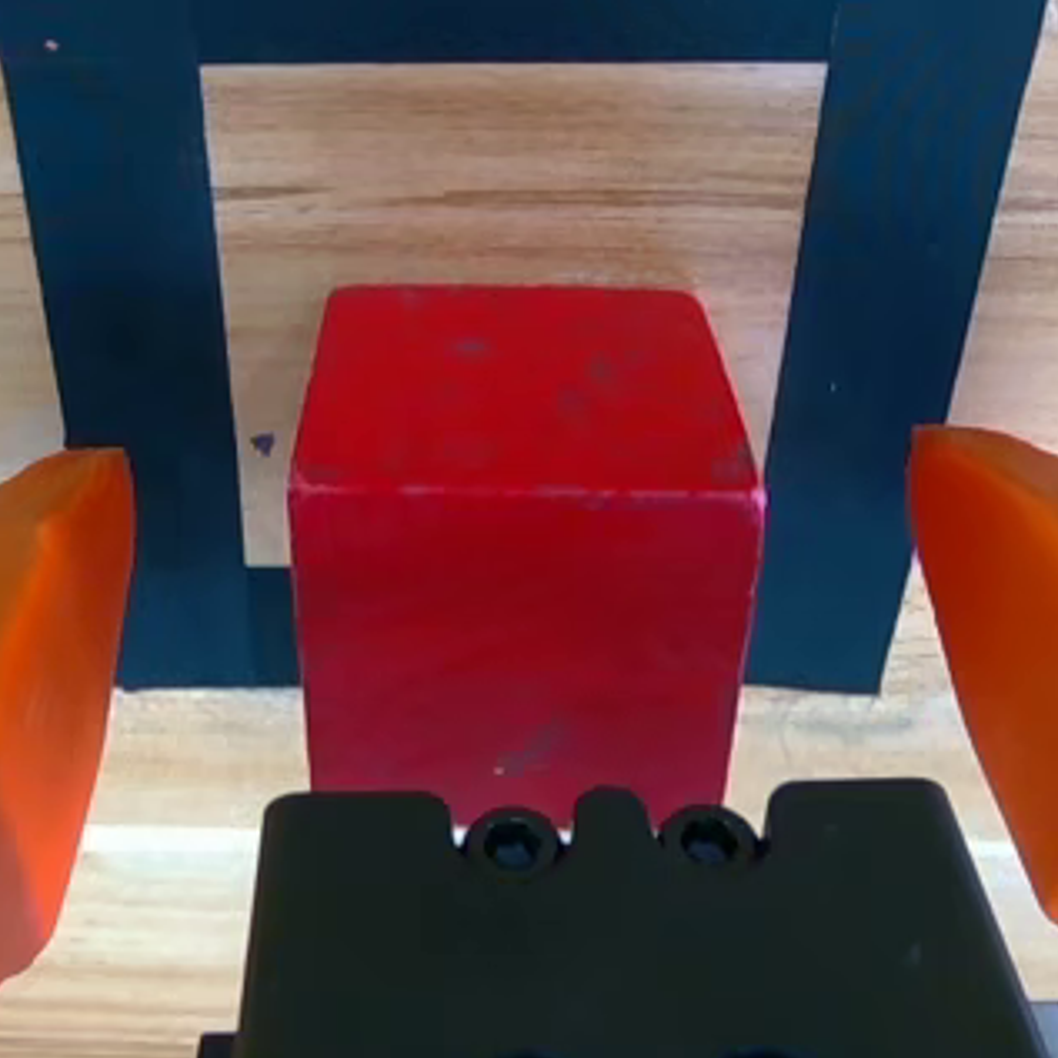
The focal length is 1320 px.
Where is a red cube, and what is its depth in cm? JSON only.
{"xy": [529, 545], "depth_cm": 10.5}
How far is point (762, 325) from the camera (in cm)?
14.4
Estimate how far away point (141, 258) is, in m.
0.141
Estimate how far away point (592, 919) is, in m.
0.071
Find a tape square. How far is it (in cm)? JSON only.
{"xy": [108, 241], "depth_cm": 14.0}
